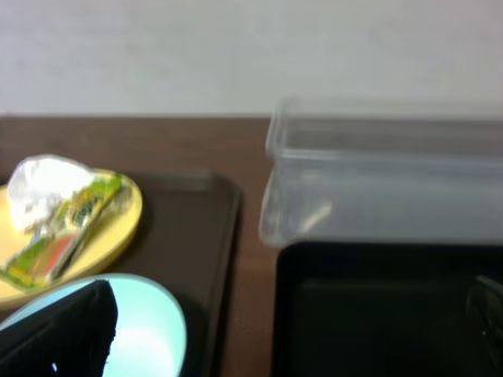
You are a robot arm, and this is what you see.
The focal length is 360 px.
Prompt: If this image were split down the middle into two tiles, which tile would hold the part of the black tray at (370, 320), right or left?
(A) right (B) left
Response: A

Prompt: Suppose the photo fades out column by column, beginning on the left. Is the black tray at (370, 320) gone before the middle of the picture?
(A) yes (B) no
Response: B

